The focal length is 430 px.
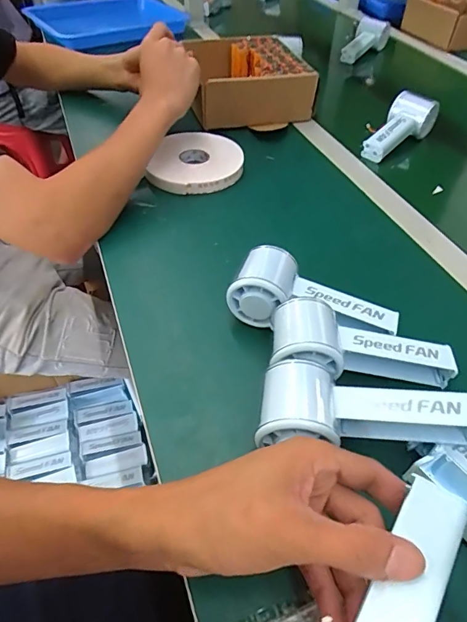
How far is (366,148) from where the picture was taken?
0.632m

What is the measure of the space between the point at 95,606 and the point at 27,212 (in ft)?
1.258

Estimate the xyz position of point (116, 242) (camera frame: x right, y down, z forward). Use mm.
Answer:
(-133, -77, 486)

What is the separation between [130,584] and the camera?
45.4 cm

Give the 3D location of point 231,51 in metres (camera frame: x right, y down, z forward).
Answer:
(-0.003, -0.444, 0.732)

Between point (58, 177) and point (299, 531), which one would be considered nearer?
point (299, 531)

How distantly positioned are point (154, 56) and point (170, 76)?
3.6 cm

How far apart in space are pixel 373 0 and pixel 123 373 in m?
1.143

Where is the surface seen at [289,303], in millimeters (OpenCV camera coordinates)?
(47, -6, 357)

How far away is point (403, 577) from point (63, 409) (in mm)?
687

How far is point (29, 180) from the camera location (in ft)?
1.405

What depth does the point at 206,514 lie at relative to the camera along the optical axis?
213 mm

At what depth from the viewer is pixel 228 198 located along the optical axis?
21.96 inches

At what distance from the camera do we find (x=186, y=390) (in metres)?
0.361

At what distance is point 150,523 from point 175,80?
50.5 centimetres

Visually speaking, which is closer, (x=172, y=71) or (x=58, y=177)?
(x=58, y=177)

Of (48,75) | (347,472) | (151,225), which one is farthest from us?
(48,75)

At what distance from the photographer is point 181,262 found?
463 millimetres

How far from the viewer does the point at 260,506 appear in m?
0.215

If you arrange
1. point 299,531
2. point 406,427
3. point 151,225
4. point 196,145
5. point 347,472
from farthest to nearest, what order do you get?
1. point 196,145
2. point 151,225
3. point 406,427
4. point 347,472
5. point 299,531

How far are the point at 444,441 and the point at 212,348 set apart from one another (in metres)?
0.201

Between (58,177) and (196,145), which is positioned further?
(196,145)

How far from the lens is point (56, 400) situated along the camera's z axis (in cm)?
77.9
